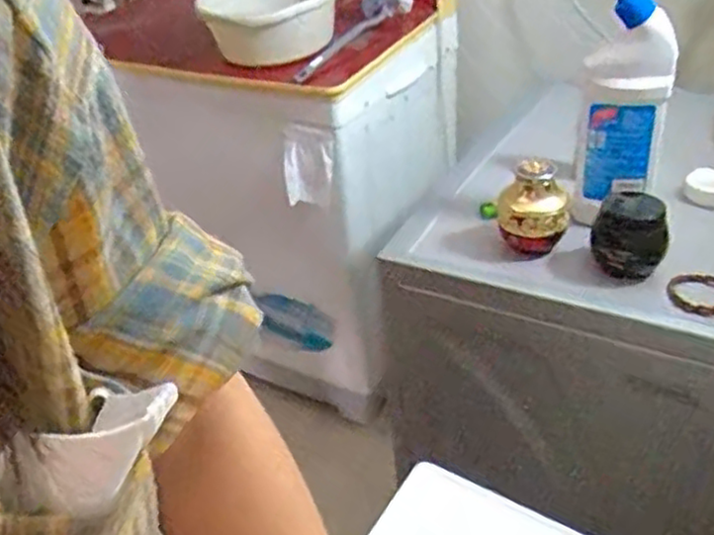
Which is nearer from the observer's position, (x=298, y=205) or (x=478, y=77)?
(x=298, y=205)

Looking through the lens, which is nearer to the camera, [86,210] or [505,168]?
[86,210]

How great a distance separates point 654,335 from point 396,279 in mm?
263

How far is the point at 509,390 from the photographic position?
77.1 centimetres

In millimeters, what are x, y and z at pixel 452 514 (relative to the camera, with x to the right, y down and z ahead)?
(80, 208, 597)

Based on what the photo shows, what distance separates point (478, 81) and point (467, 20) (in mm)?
136

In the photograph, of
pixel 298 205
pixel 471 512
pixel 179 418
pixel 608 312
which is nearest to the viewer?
pixel 179 418

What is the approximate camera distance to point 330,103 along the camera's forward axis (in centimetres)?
113.1

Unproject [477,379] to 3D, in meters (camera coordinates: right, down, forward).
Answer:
(0.135, 0.125, 0.793)

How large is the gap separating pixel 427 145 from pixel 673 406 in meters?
0.791

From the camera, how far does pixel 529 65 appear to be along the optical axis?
54.76 inches

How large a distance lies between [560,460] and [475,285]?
9.15 inches

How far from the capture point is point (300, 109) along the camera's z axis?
3.851 ft

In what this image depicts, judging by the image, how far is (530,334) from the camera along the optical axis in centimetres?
70.3

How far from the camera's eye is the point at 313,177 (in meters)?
1.227

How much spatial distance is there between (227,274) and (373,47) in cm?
104.6

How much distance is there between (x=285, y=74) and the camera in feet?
3.792

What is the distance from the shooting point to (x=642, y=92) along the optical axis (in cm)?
69.1

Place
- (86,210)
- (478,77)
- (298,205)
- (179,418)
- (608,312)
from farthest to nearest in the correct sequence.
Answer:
1. (478,77)
2. (298,205)
3. (608,312)
4. (179,418)
5. (86,210)

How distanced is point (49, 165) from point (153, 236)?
0.063 metres

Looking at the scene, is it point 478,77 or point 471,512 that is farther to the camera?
point 478,77

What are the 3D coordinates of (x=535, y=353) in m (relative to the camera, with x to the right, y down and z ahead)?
(0.180, 0.087, 0.714)

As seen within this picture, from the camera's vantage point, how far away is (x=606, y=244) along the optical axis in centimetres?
69.4
